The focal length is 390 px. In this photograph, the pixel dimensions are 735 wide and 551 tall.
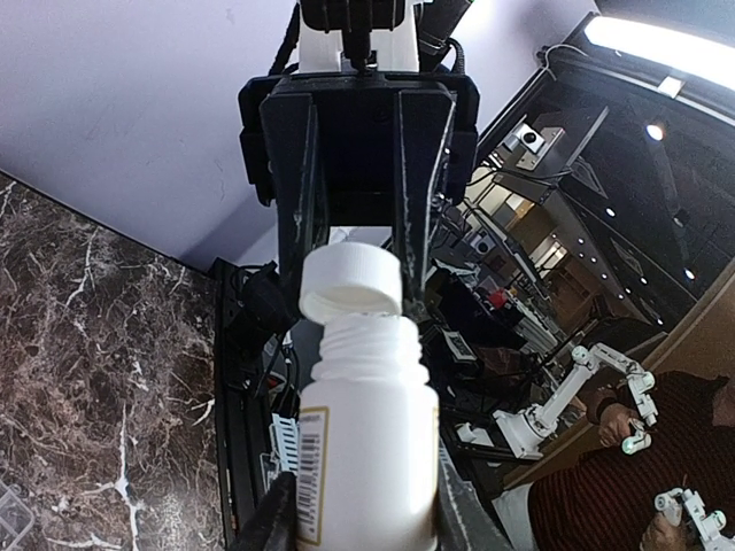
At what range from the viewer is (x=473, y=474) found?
2.542 ft

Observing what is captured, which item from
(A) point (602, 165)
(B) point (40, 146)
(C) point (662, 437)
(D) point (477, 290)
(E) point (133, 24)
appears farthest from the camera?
(A) point (602, 165)

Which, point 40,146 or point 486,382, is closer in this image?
point 40,146

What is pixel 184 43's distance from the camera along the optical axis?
1.631ft

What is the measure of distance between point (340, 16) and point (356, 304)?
0.094 metres

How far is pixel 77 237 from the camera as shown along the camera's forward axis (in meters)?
0.496

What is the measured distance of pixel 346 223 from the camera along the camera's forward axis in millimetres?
180

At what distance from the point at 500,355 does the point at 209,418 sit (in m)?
3.458

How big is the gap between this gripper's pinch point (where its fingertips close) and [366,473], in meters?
0.025

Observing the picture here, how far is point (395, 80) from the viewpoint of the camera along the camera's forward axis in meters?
0.141

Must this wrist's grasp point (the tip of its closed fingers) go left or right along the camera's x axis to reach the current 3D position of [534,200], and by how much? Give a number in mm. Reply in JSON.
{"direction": "right", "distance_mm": 307}

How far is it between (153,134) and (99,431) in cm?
46.9

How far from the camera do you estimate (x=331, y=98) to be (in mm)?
139

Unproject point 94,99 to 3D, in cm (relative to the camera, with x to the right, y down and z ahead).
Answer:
(-42.9, -28.9, 49.7)

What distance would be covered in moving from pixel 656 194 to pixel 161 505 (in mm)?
5038

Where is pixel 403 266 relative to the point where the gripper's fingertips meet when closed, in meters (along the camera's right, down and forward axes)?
(0.010, -0.057, 0.014)

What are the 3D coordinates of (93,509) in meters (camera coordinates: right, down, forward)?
(-0.242, 0.212, 0.260)

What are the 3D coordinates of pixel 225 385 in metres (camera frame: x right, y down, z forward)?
(-0.182, 0.148, 0.507)

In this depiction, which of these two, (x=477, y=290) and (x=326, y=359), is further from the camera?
(x=477, y=290)

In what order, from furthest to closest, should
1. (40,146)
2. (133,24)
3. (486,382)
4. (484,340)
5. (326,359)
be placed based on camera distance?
(484,340) > (486,382) > (40,146) > (133,24) > (326,359)

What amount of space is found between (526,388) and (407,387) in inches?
149.55

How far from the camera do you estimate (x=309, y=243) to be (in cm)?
11.4

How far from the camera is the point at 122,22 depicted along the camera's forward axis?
44.3 cm

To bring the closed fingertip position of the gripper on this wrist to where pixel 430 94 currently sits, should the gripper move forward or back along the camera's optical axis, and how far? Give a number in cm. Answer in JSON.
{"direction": "forward", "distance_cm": 3.8}

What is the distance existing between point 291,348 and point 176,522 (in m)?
0.367

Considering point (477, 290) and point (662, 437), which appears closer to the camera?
point (662, 437)

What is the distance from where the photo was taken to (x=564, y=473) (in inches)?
32.85
